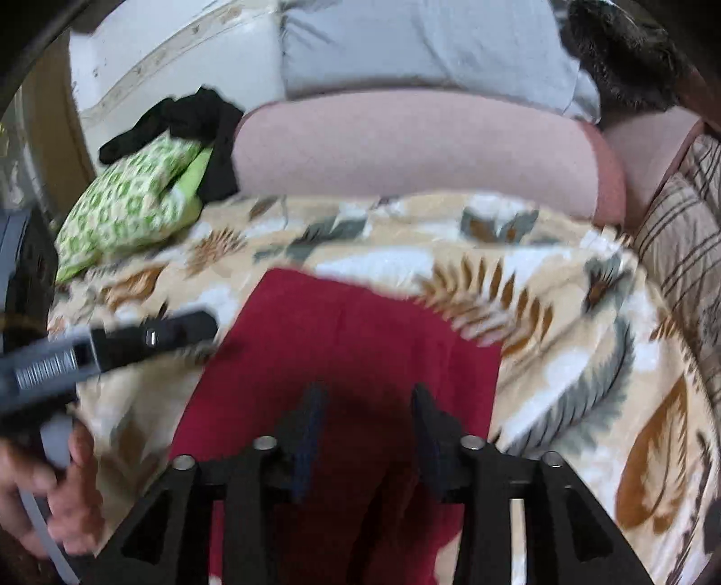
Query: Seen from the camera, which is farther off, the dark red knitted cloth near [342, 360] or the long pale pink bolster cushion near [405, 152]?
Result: The long pale pink bolster cushion
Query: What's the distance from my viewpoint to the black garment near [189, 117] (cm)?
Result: 36.9 centimeters
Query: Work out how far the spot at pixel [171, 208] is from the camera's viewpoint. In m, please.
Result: 0.364 meters
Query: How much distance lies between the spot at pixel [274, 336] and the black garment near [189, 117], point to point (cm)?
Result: 53.2 centimeters
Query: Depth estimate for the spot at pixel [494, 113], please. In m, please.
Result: 0.310 meters
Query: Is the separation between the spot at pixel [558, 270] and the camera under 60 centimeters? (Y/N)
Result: Y
